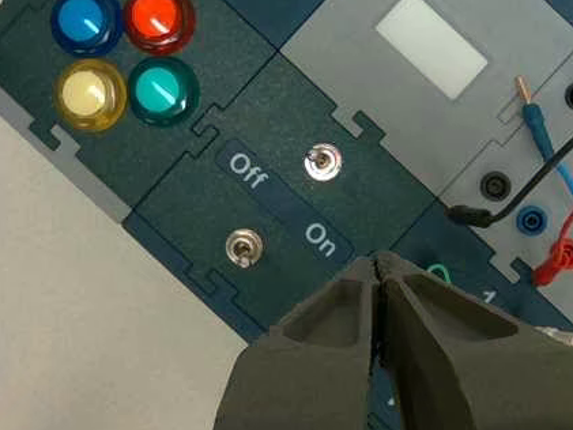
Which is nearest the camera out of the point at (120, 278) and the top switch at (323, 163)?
top switch at (323, 163)

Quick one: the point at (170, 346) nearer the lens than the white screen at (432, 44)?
no

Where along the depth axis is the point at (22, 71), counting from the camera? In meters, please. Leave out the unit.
0.272

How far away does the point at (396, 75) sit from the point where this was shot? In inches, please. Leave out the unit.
10.0

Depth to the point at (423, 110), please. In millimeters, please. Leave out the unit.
255

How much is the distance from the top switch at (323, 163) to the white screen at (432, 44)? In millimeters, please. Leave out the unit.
73

